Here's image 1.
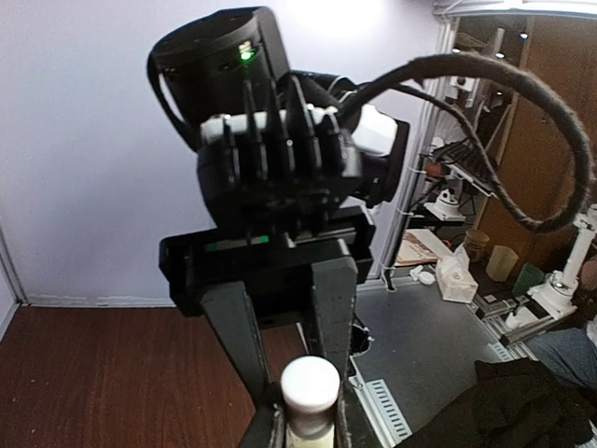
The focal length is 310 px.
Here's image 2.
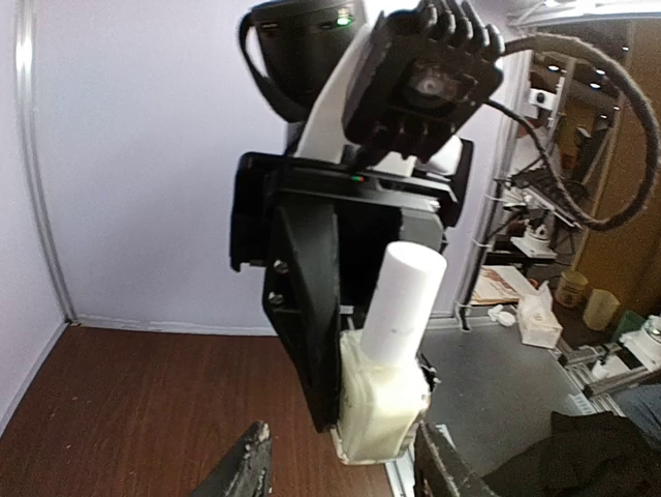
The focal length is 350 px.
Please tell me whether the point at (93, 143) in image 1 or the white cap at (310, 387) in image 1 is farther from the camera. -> The point at (93, 143) in image 1 is farther.
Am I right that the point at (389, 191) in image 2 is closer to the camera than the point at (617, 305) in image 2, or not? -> Yes.
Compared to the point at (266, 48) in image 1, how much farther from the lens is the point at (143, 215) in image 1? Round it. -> I'd say 45cm.
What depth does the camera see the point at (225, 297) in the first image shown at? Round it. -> About 12cm from the camera.
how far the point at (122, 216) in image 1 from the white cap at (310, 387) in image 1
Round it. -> I'd say 65cm.
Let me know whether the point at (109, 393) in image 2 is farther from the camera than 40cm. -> Yes.
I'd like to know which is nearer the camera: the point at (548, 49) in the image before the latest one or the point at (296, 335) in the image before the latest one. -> The point at (296, 335) in the image before the latest one, it seems.
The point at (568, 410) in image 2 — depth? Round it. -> About 58cm.
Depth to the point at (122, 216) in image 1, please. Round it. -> Close to 59cm.
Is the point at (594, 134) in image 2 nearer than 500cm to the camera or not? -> Yes.
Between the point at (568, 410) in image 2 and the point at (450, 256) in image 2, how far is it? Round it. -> About 45cm, straight-line.
